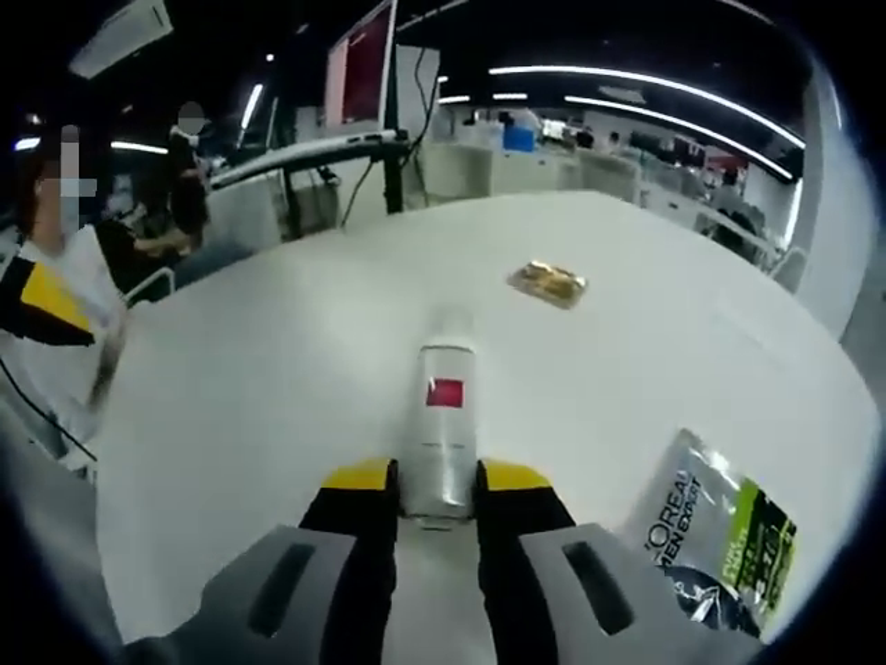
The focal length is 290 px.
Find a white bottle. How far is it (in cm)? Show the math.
Location: (445, 416)
Edge pixels: (410, 421), (475, 421)
Span in the image = 475 - 410 = 65 px
True span ~ 2.9 cm
Depth = focal length * true span / span in the image = 290 * 2.9 / 65 = 12.9 cm
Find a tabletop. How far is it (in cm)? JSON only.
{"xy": [276, 360], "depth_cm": 17.8}
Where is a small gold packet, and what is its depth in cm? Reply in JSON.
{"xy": [547, 283], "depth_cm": 25.5}
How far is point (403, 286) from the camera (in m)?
0.254
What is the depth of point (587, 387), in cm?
16.0
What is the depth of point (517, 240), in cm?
35.0
